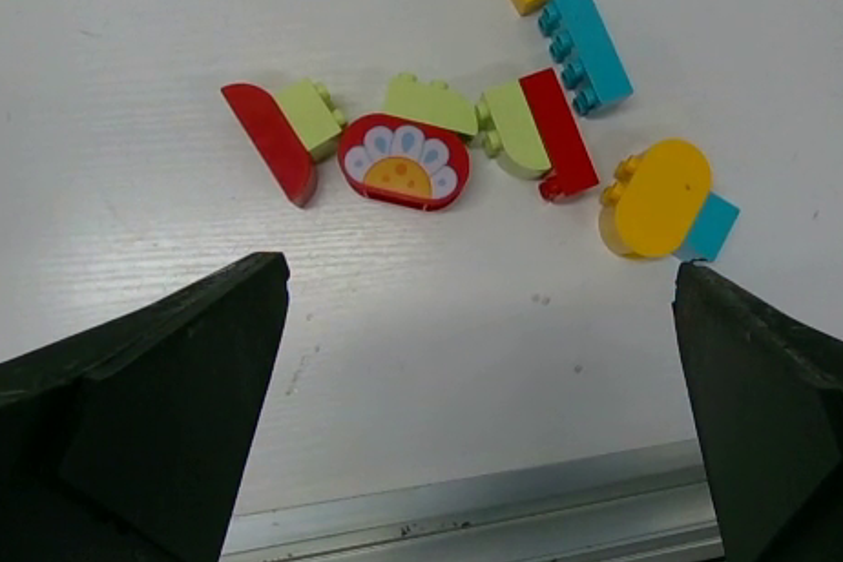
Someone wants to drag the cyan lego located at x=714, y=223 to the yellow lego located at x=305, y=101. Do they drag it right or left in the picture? left
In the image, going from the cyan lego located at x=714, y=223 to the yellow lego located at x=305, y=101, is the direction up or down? up
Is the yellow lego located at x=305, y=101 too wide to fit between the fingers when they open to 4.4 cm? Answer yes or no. No
